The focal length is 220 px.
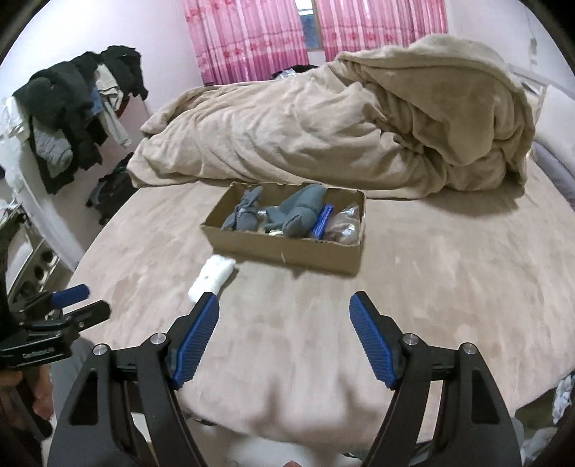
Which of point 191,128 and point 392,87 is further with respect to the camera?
point 191,128

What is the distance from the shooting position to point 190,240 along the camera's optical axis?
0.42 metres

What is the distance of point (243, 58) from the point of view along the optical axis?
1.99 m

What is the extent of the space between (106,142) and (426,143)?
6.436 feet

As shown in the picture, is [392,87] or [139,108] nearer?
[392,87]

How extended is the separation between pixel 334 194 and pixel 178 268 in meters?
0.31

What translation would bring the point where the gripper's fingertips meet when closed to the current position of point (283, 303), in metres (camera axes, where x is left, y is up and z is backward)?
(0.002, -0.057, -0.170)

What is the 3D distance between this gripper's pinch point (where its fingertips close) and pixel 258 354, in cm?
17.4

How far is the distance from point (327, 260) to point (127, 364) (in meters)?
0.27

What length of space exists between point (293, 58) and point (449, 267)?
2.66 metres

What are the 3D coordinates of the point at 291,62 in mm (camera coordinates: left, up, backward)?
(-83, 1997, -1980)

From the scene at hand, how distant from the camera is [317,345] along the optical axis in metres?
0.25

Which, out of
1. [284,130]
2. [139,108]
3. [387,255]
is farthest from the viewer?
[139,108]

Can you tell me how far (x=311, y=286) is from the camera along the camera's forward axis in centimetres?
30.9

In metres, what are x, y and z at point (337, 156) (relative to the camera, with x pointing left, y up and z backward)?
(-0.104, 0.152, -0.399)

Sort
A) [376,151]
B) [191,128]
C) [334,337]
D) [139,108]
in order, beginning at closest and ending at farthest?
[334,337] < [376,151] < [191,128] < [139,108]

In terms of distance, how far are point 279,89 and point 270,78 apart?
2.12 metres

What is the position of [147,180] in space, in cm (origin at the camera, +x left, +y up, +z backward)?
(47.1, 19.2, -64.4)

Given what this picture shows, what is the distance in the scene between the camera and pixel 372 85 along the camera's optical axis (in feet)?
1.24

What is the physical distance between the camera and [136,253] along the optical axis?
0.42 metres

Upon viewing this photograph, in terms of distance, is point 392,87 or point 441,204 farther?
point 441,204

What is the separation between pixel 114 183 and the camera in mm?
1188

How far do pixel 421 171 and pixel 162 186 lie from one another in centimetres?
73.2

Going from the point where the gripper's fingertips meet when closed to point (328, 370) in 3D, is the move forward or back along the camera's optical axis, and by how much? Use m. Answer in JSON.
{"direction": "forward", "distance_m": 0.100}

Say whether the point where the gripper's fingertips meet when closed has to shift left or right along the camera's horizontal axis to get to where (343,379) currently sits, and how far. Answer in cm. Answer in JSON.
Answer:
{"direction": "right", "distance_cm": 7.0}

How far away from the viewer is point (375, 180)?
0.42 m

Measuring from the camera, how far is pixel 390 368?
0.06 meters
